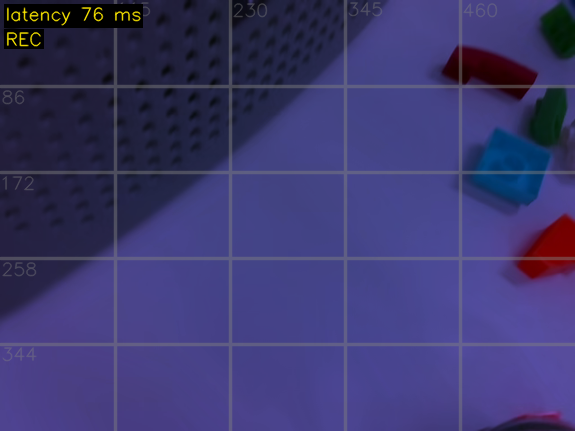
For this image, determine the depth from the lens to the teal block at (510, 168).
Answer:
279 mm.
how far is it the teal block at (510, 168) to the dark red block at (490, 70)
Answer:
68 mm.
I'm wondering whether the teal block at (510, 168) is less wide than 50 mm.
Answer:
Yes.
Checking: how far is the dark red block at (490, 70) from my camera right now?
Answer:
314 mm.
